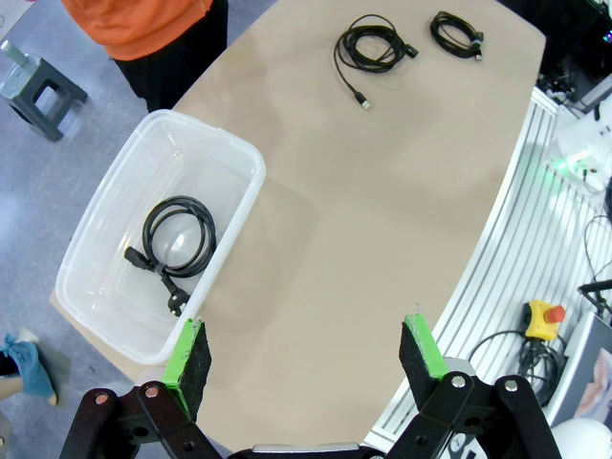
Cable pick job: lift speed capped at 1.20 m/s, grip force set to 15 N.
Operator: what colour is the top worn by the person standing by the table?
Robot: Orange
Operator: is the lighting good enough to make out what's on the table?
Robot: Yes, bright and clear
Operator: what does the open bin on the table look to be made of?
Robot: Translucent plastic
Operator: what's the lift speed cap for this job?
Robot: The lift speed is capped at 1.20 m/s.
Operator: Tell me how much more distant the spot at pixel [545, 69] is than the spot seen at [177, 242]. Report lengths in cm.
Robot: 115.1 centimetres
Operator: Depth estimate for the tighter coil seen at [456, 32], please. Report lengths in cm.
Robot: 65.2 centimetres
